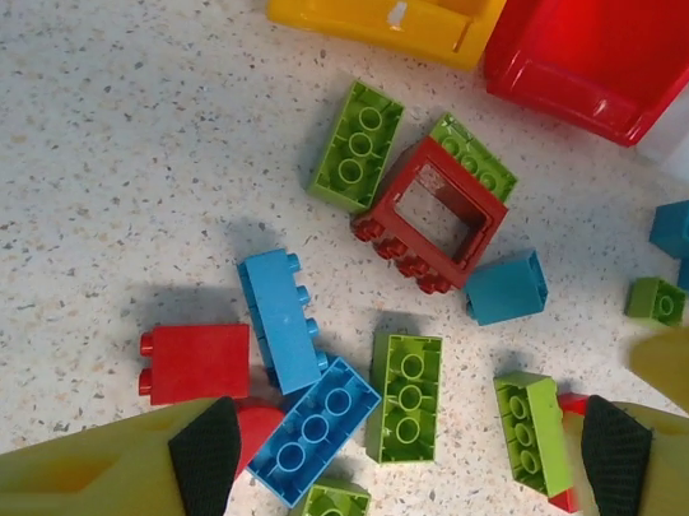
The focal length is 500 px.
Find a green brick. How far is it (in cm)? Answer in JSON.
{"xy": [405, 395], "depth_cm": 26.2}
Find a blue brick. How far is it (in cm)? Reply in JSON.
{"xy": [313, 431], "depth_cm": 23.5}
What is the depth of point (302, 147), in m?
0.269
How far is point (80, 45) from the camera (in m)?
0.229
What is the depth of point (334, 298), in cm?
26.6
